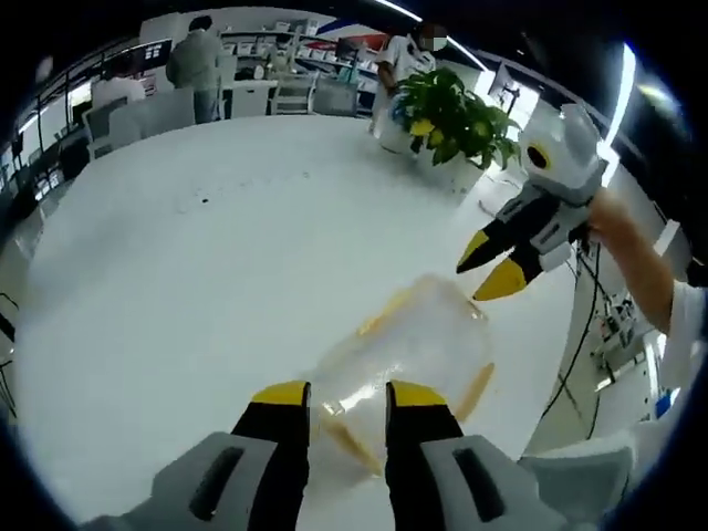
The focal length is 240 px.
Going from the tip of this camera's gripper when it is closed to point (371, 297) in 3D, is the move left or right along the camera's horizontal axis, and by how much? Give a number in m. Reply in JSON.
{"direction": "right", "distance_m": 0.027}

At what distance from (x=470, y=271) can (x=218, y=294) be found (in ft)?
1.28

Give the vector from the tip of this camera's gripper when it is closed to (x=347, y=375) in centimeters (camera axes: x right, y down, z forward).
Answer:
(-0.1, 5.2, 9.4)

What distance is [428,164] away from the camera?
0.58 meters

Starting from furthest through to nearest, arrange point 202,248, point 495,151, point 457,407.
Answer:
point 495,151 > point 202,248 > point 457,407

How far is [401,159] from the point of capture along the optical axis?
0.68 metres

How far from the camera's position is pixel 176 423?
0.14 m

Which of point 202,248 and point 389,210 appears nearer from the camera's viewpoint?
point 202,248

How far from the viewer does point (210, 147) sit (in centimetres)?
49.6

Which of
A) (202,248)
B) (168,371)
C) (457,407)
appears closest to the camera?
(168,371)

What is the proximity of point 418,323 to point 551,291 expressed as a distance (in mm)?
432

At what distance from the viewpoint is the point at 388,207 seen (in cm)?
44.6

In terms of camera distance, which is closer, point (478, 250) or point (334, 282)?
point (478, 250)

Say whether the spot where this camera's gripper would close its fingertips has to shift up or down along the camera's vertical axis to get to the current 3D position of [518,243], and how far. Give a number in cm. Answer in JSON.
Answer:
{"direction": "up", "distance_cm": 7.8}

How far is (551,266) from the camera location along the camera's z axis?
14.0 cm

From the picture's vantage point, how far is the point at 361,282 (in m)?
0.30

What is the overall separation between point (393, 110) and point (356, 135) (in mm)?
230

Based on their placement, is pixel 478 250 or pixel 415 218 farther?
pixel 415 218

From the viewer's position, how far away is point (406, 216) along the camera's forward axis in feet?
1.44

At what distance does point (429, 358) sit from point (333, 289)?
0.14 m

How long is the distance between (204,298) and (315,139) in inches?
23.93

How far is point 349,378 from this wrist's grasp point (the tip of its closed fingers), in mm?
107

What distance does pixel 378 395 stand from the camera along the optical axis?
0.689 feet

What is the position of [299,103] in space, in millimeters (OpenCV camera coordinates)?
(-639, -2090, 2277)

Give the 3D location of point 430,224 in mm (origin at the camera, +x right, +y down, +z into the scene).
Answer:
(160, -99, 446)

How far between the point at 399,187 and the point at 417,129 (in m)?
0.15

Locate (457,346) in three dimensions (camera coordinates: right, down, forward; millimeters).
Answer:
(136, 94, 268)
